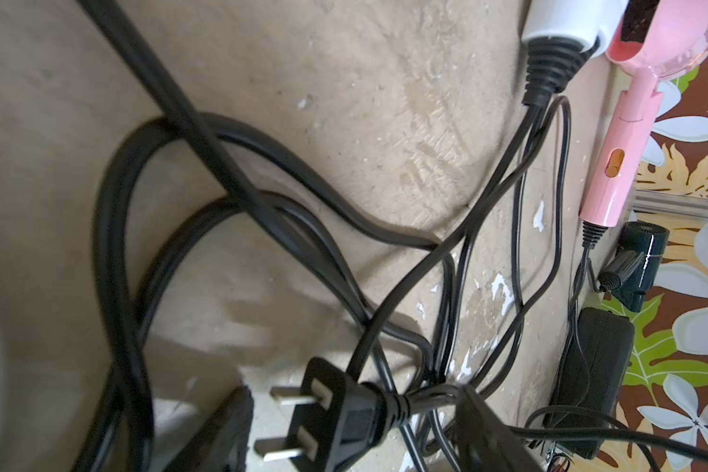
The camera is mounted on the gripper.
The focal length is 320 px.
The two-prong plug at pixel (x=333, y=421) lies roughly 0.5 in from the fingertips.
